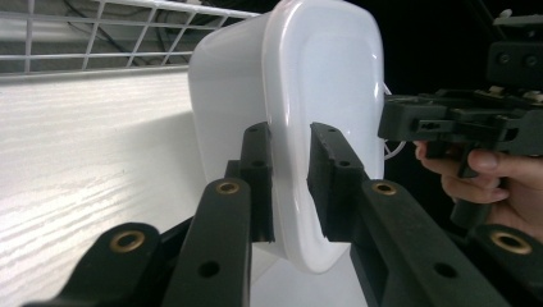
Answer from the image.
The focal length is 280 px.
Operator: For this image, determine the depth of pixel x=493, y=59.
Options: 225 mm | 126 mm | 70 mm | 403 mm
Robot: 225 mm
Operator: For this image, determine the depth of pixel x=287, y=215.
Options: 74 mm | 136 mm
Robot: 136 mm
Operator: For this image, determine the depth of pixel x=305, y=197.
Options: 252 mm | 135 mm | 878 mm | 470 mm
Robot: 135 mm
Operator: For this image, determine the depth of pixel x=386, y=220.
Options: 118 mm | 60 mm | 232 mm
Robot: 60 mm
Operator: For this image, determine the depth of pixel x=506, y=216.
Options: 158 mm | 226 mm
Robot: 226 mm
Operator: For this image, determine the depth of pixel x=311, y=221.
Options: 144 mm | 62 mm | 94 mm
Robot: 144 mm
